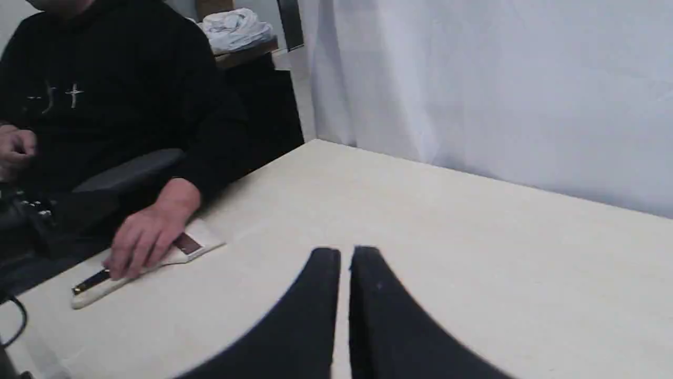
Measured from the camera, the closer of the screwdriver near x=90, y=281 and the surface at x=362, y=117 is the screwdriver near x=90, y=281.
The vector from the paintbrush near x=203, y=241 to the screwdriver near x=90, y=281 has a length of 17 cm.
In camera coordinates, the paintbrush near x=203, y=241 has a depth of 79 cm.
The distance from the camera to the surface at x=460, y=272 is 64 cm.
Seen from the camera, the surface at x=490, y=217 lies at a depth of 74 cm.
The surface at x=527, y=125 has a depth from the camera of 78 cm.
